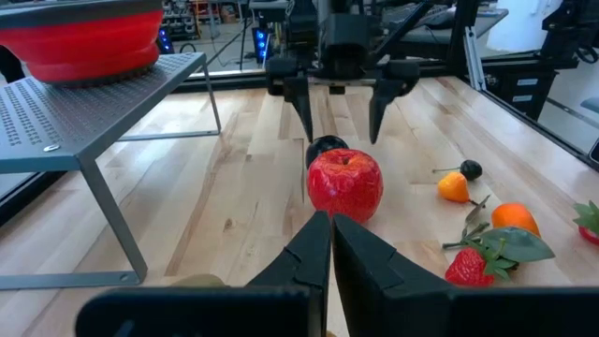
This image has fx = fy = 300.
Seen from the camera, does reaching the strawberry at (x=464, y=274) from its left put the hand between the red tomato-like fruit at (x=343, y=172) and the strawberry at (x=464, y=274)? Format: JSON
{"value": "yes"}
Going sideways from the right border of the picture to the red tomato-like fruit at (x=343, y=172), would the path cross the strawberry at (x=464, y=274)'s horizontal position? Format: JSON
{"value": "yes"}
